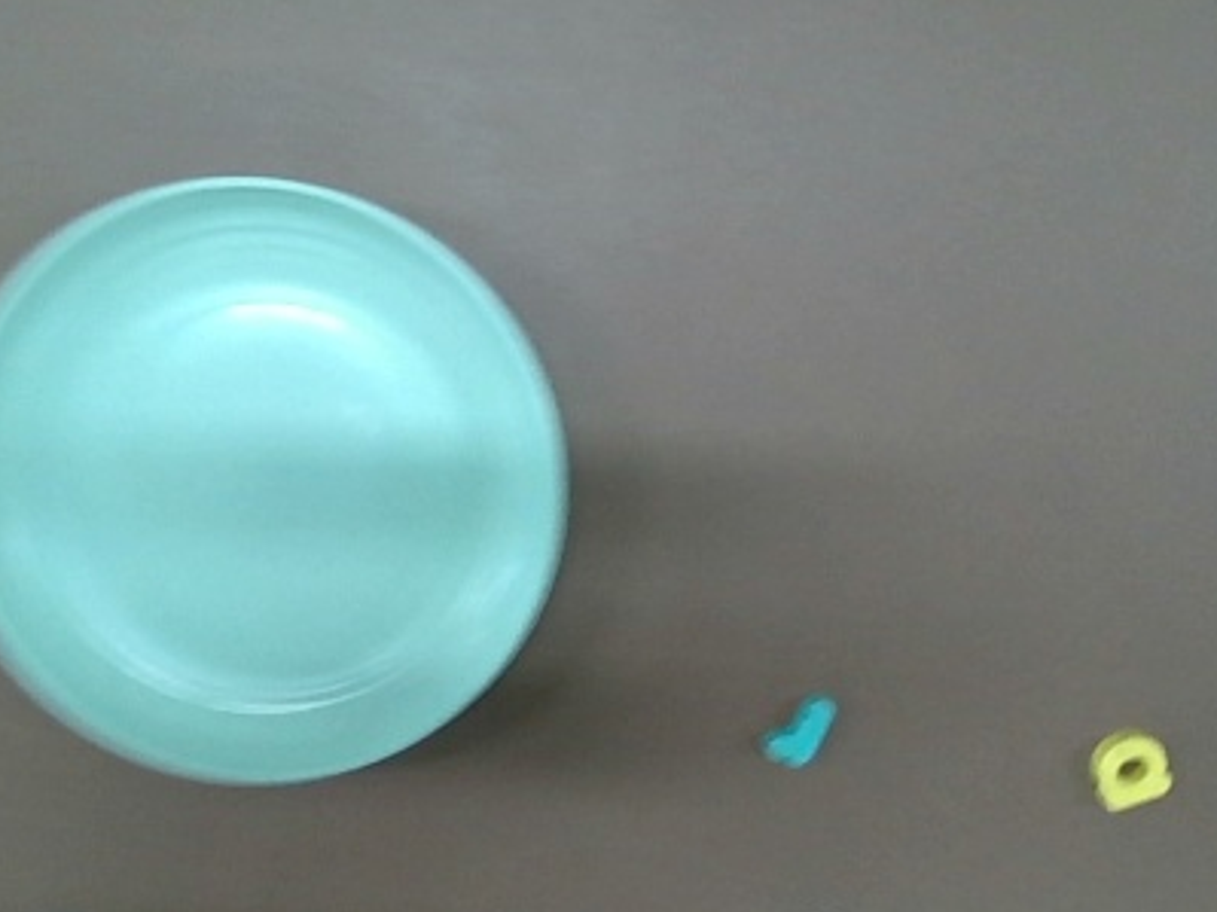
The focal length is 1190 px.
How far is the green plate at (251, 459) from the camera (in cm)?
38.8
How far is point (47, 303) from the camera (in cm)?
37.5
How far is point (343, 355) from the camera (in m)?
0.391
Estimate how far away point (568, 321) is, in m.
0.398
